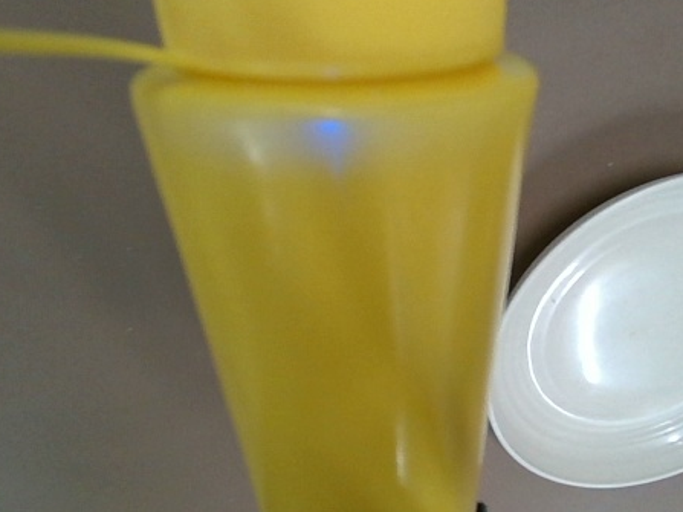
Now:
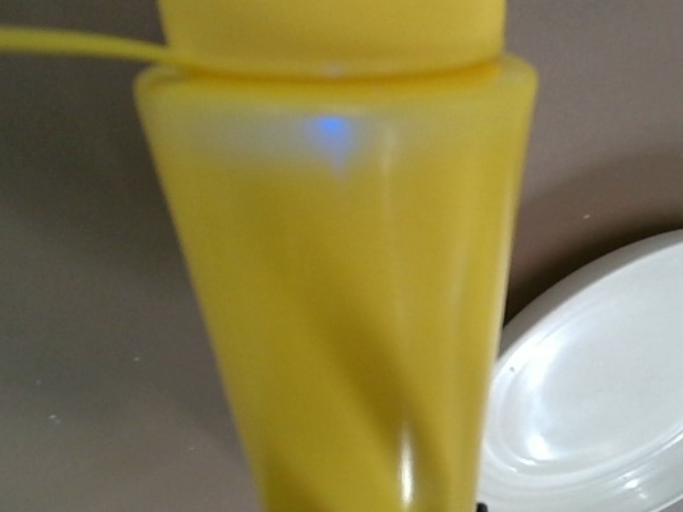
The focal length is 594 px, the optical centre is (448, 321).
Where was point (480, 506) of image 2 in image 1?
on the gripper
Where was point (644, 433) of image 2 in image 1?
[682, 385]
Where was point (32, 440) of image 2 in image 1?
[190, 323]
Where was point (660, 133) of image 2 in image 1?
[668, 96]
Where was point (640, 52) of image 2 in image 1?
[645, 29]
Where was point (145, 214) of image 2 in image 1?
hidden
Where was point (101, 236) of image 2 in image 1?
hidden
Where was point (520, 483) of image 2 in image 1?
[567, 421]
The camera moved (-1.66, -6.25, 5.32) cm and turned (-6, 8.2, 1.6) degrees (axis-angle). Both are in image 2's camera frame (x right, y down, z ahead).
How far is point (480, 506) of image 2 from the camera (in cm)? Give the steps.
Same point in image 1: it moves with the camera, so can't triangulate
Depth by eye ≈ 15.5 cm
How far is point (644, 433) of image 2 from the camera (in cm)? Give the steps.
Same point in image 1: (682, 385)
Lens distortion: small
With the camera's turn undone = (682, 385) rotated by (6, -8.2, -1.6) degrees = (588, 316)
Shift in y = 316 - 433 = -117 px
Pixels from centre = 316 - 321 = -5 px
Depth = (focal length × move down - pixels from centre × move ahead) / shift = (594 × (-6.25) - (-5) × 5.32) / (-117) = (-3712.5 - (-26.6)) / (-117) = -3685.9 / (-117) = 31.5 cm
